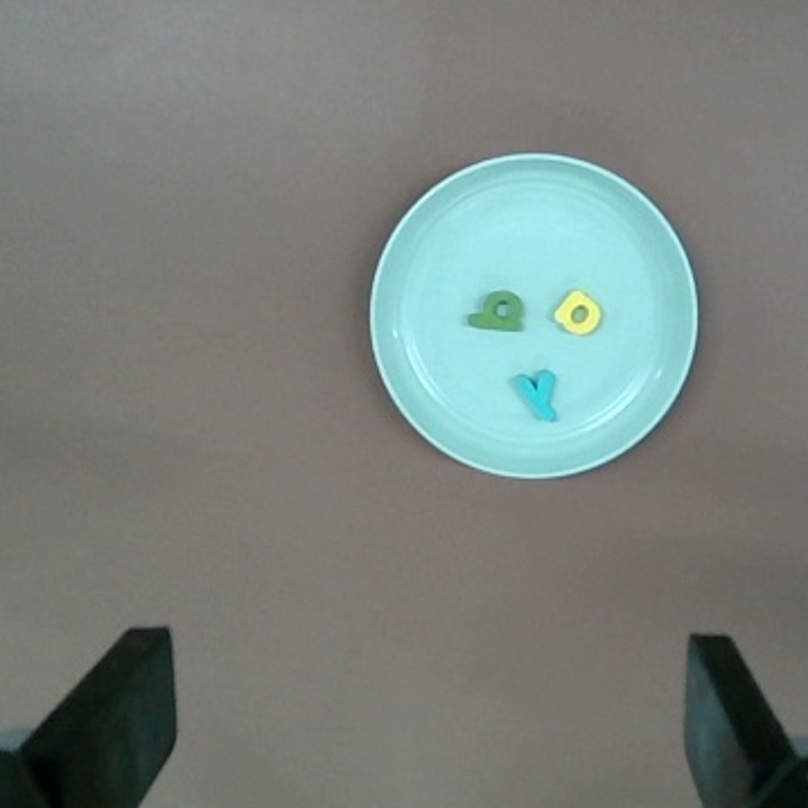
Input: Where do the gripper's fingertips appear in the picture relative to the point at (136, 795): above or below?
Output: The gripper's fingertips appear above the point at (136, 795) in the picture.
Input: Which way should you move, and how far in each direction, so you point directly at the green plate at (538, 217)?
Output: In the wrist camera view, aligning the jaws with the green plate at (538, 217) takes a move of 4 centimeters right and 9 centimeters up.
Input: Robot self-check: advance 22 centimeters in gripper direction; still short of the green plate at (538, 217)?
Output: Yes
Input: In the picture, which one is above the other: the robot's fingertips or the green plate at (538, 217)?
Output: In the picture, the green plate at (538, 217) is above the robot's fingertips.
